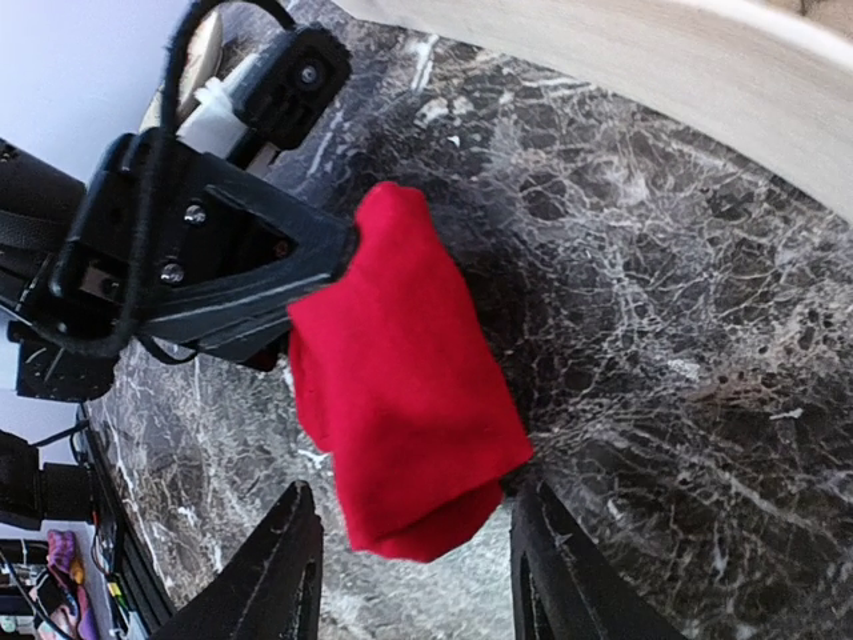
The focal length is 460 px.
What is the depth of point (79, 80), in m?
0.441
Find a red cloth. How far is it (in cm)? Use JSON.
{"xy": [401, 386], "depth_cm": 10.2}
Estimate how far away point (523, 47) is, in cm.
13.8
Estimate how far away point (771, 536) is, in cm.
7.6
